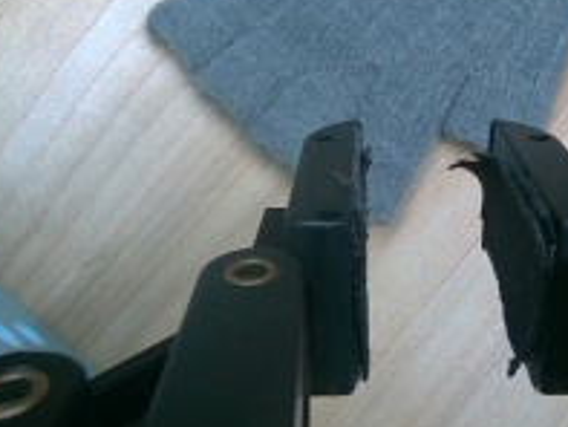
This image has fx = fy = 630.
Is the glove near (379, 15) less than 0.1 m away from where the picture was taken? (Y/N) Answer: N
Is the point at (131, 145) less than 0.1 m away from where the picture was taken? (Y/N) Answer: N
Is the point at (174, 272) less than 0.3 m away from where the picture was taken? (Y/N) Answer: Y
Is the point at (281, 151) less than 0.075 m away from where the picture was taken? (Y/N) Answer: N
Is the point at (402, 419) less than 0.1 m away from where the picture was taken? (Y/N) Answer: N
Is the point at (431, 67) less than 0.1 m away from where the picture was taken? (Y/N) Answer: N
